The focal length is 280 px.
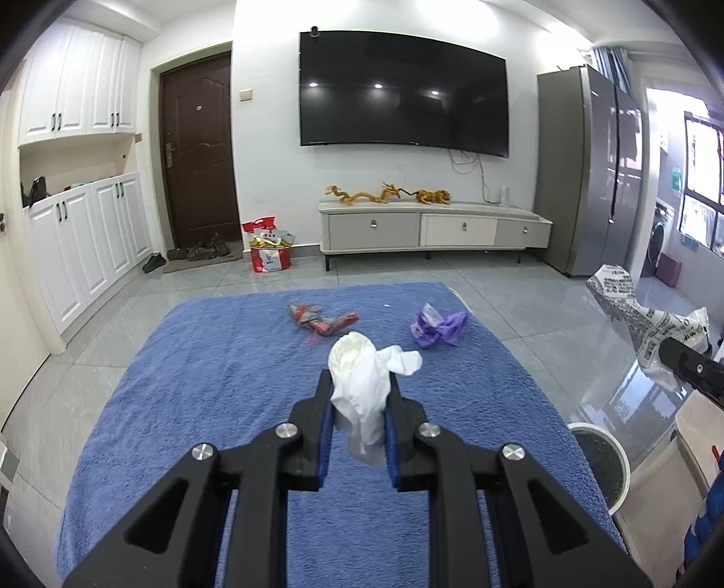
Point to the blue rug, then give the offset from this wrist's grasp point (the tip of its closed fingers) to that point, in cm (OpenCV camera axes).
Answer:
(217, 371), offset (-19.2, 5.7, 20.9)

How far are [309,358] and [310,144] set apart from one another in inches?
64.98

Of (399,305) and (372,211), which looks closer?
(399,305)

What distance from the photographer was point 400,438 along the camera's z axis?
0.077 meters

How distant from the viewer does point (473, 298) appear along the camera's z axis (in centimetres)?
145.3

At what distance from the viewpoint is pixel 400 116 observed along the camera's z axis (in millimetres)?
1537

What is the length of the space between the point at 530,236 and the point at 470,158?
759mm

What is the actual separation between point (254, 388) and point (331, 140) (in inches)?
67.46

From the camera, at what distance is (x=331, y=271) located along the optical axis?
5.846ft

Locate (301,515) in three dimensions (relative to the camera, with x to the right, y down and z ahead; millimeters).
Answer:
(-49, 181, 185)

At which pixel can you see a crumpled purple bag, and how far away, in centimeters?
[437, 325], 36.0 centimeters

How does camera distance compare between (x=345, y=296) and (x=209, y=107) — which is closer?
(x=345, y=296)

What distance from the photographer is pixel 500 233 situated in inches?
70.77

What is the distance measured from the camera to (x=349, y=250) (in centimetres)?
174.3

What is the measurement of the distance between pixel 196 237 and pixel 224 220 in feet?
1.160

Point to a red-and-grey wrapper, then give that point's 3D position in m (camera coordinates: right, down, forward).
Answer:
[319,319], at (-0.058, 0.023, 0.415)

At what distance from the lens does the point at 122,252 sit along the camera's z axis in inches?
66.58

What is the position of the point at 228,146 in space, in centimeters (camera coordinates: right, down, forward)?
(-116.8, -142.9, 202.2)

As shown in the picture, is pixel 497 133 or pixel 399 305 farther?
pixel 497 133

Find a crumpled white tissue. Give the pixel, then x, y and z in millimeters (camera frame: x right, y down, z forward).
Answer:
(362, 385), at (2, 29, 97)

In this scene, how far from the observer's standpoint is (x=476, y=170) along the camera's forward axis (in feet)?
5.962
